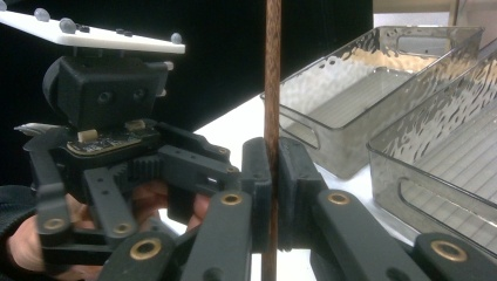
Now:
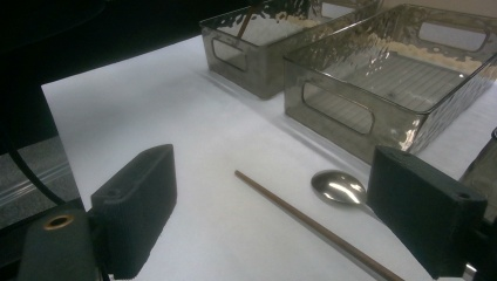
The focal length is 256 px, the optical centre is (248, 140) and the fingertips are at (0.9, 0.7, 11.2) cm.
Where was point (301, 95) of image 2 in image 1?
[398, 191]
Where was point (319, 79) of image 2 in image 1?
[421, 178]
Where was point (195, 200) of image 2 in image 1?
out of view
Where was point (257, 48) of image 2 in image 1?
[331, 130]
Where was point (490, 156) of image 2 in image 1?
out of view
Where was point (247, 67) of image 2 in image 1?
[320, 145]
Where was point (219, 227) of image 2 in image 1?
out of view
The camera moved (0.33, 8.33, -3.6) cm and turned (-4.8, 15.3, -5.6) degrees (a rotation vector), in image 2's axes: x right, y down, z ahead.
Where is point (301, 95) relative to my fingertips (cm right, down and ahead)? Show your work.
Match in image 1: (398, 191)
Lens distortion: small
With the camera's turn undone = (398, 191) rotated by (4.8, -15.3, 5.6) degrees = (312, 174)
Disparity in y = 174 - 95 = 79 px
Pixels from centre = 174 - 140 = 34 px
Depth = (focal length * move down - pixels from centre * move ahead) / disparity = (256 * 8.33 - 34 * (-3.6)) / 79 = (2132.48 - (-122.4)) / 79 = 2254.88 / 79 = 28.5 cm
Right of the camera = (x - centre x) * depth / focal length = (301 - 248) * 28.5 / 256 = 5.9 cm
Down from the camera = (y - centre y) * depth / focal length = (95 - 140) * 28.5 / 256 = -5.0 cm
From the fingertips = (right, down, depth) - fingertips = (5.9, -5.0, 28.5) - (0.9, 0.7, 11.2) = (5.0, -5.7, 17.3) cm
Between the fingers? no
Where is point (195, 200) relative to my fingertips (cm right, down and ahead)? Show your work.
Match in image 1: out of view, so can't triangulate
Depth ≈ 23.9 cm
Right of the camera = (x - centre x) * depth / focal length = (195 - 248) * 23.9 / 256 = -4.9 cm
Down from the camera = (y - centre y) * depth / focal length = (200 - 140) * 23.9 / 256 = 5.6 cm
From the fingertips = (right, down, depth) - fingertips = (-4.9, 5.6, 23.9) - (0.9, 0.7, 11.2) = (-5.8, 4.9, 12.7) cm
Between the fingers? no
